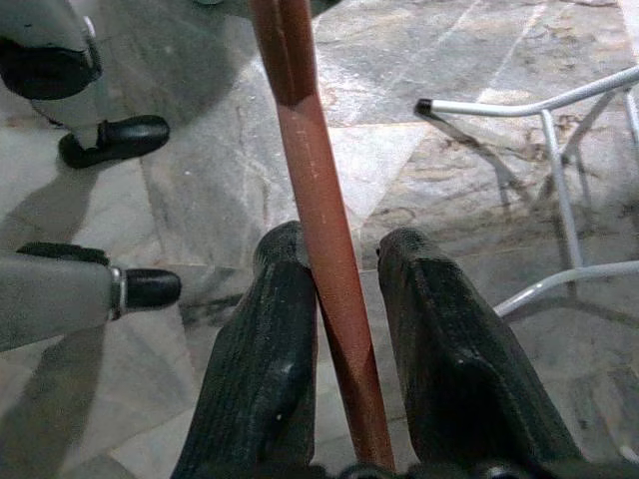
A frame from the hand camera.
- How far away does the bar at (309,181) sit from the point where this was shot? Give it in m.
- 0.072 meters
- Compute the depth of the point at (113,40) in camera coordinates. Give it in m.
- 0.752 meters
- How far away from the viewer does the point at (558,133) sit? Give it in m.
- 0.933 meters
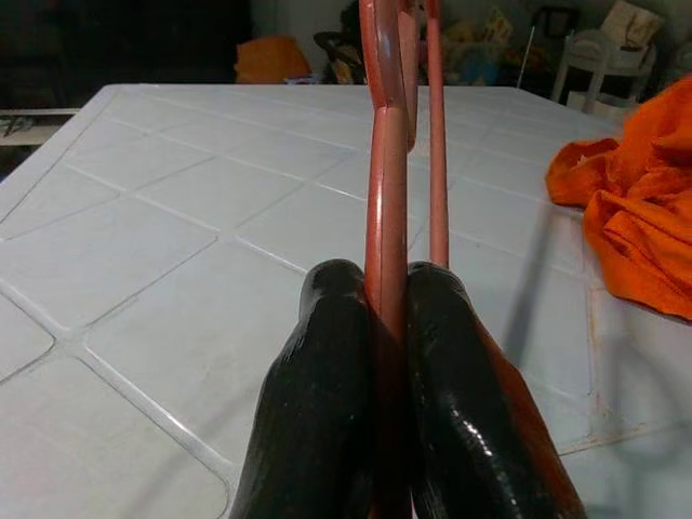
- How far away does the point at (572,335) sit from the point where this was shot? Give it in m.
- 0.220 meters
- Compute the depth of the point at (634,381) in camera coordinates. Give it in m.
- 0.195 meters
- How far away from the viewer does the bar at (387,163) sit? Give it in m.
- 0.093 meters
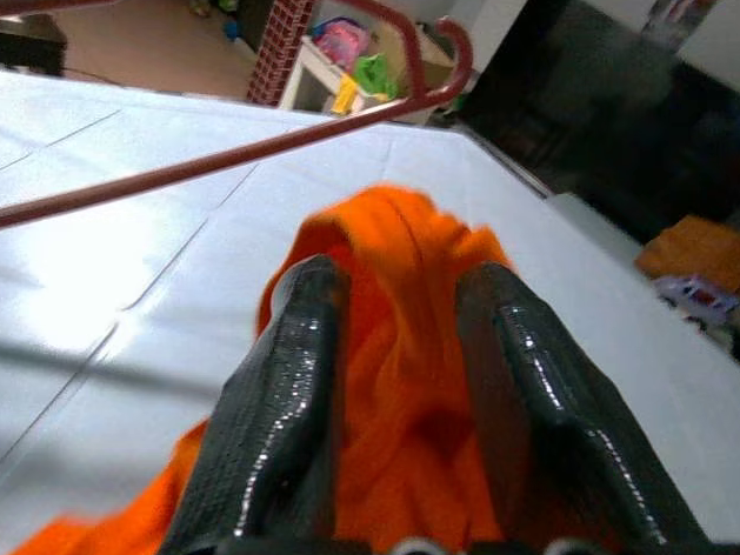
- How far away does the point at (384,216) sit from the point where this was shot? Give it in m.
- 0.109 meters
- Compute the depth of the point at (392,243) in camera coordinates. Give it in m.
- 0.105 meters
- How far away from the viewer does the cloth at (405,349) sit? Give it in m.
- 0.107 meters
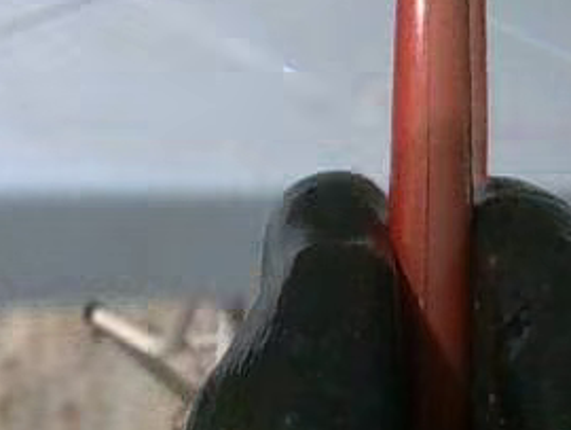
- How far away does the point at (32,291) sit from the point where this was shot? Give it in m.
- 0.215 meters
- Compute the depth of the point at (333,284) in camera coordinates. Give it in m.
- 0.071 meters
- How far away from the viewer does the point at (81,403) sit? Give it in m.
- 1.075 meters
